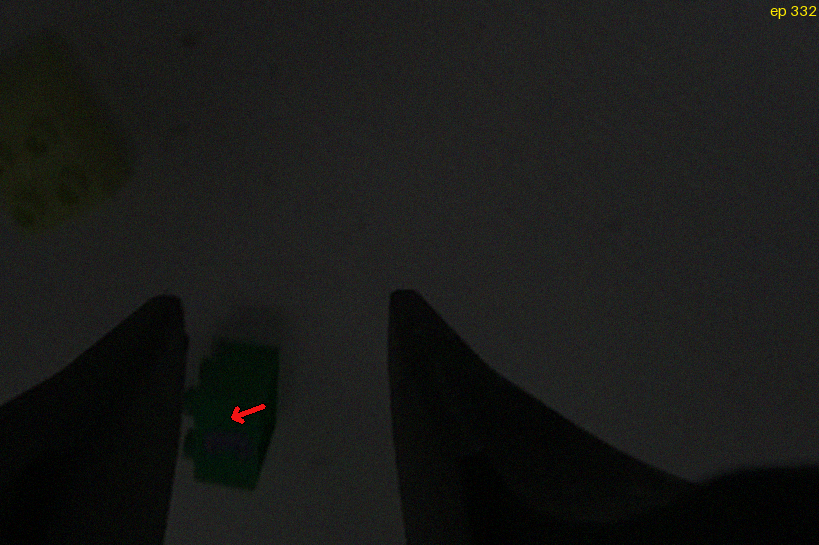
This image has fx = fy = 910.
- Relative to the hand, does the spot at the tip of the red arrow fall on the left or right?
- Left
